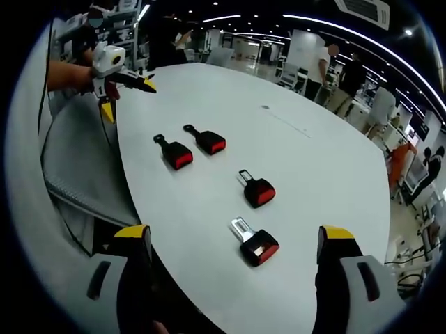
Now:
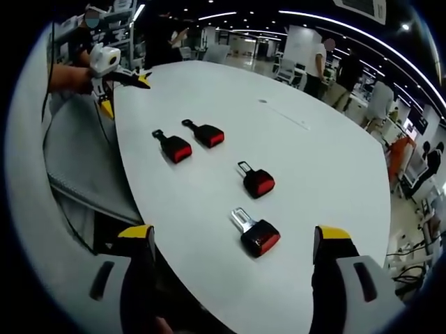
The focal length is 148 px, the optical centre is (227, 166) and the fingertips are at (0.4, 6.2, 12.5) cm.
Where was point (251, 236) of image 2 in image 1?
[250, 246]
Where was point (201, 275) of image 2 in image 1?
[200, 282]
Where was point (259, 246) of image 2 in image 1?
[257, 256]
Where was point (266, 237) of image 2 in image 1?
[265, 247]
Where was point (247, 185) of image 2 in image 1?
[248, 194]
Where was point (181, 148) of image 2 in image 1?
[182, 155]
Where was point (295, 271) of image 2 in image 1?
[293, 280]
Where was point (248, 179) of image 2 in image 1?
[249, 188]
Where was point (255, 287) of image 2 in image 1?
[253, 293]
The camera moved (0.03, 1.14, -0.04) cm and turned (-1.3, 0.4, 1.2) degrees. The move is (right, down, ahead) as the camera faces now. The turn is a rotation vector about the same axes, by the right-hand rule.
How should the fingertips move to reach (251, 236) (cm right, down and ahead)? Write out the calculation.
Match in image 1: (250, 246)
Lens distortion: too large to triangulate
Depth ≈ 21.2 cm
Right of the camera ≈ 3.9 cm
Down from the camera ≈ 11.1 cm
From the fingertips = (right, down, depth) - fingertips = (3.9, 11.1, 21.2) - (0.4, 6.2, 12.5) = (3.5, 4.9, 8.7) cm
If I closed now, would that point be between the fingertips? no
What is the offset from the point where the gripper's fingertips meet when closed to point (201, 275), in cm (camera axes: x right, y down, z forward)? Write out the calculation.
Match in image 1: (200, 282)
Lens distortion: too large to triangulate
Depth ≈ 17.9 cm
Right of the camera ≈ -3.9 cm
Down from the camera ≈ 16.8 cm
From the fingertips = (right, down, depth) - fingertips = (-3.9, 16.8, 17.9) - (0.4, 6.2, 12.5) = (-4.3, 10.6, 5.4) cm
If I closed now, would that point be between the fingertips? no
